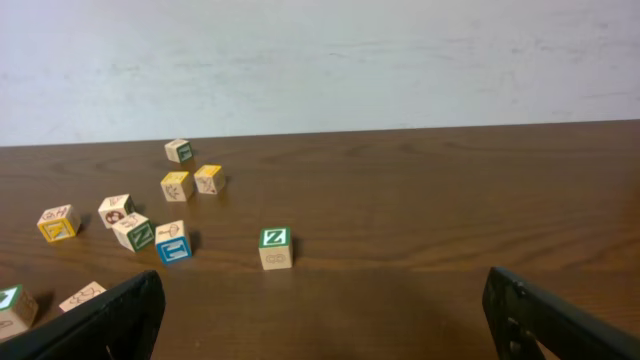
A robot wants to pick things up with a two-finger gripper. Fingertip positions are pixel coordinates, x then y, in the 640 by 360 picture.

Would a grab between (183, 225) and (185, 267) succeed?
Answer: Yes

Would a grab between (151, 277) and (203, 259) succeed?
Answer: No

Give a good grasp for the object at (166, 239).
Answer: [[151, 254], [201, 240]]

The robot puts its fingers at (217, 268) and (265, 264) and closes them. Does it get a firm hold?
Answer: No

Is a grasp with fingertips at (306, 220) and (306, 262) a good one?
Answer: No

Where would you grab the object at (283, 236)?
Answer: [[253, 255], [302, 251]]

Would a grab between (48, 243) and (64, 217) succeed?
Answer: Yes

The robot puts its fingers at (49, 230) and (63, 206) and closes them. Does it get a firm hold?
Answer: No

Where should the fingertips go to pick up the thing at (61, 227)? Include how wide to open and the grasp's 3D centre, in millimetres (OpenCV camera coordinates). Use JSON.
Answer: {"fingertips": [[31, 238], [94, 217]], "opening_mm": 68, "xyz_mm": [-319, 62, 404]}

